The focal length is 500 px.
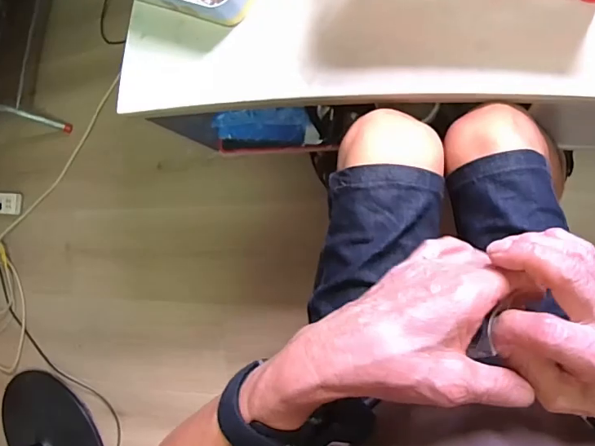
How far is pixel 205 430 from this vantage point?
29.7cm

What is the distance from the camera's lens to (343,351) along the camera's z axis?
0.835ft

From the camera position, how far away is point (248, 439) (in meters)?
0.281

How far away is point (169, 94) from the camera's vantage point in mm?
554

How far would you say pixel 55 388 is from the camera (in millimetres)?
1087

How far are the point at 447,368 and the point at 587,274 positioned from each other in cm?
9.4

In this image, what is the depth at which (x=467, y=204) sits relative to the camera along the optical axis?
47.4cm

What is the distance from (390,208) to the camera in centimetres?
46.2

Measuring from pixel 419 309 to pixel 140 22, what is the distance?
0.514 metres

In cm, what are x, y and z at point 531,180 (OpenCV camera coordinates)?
(22.2, -4.2, 44.1)

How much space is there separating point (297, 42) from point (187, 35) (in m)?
0.139

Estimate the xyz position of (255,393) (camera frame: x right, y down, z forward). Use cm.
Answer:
(-2.7, 9.7, 27.7)

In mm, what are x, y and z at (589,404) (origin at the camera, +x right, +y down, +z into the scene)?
(170, 112, 248)

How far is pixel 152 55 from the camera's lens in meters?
0.568

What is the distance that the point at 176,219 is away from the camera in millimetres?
1022
